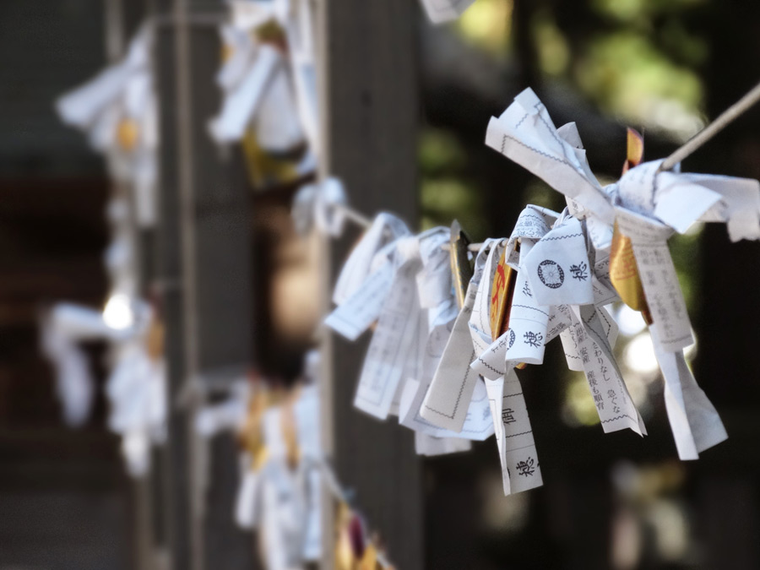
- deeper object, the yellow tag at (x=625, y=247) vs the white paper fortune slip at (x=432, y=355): The white paper fortune slip.
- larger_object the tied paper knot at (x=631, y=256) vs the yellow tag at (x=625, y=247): The tied paper knot.
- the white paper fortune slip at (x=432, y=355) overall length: 11.2 centimeters.
